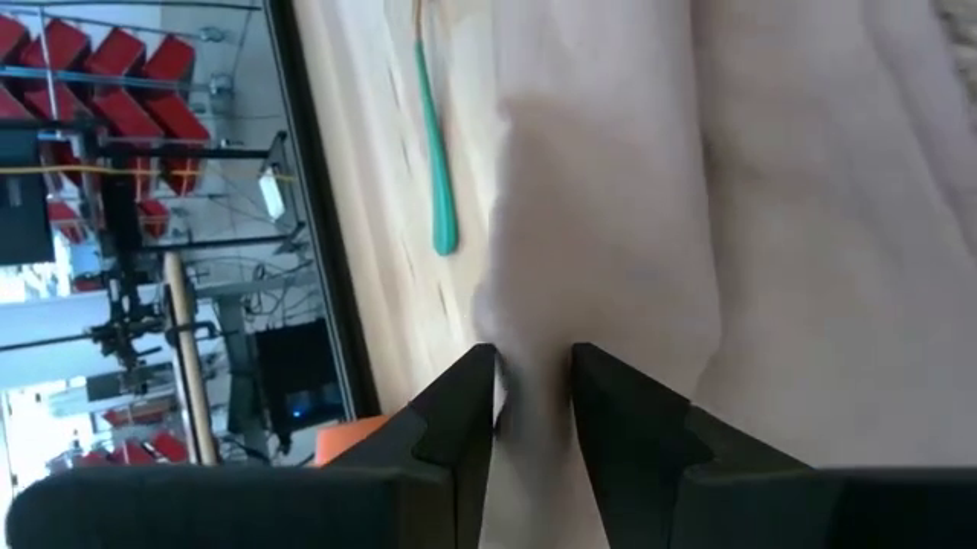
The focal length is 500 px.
The depth of the napkin at (533, 359) is eleven centimetres.
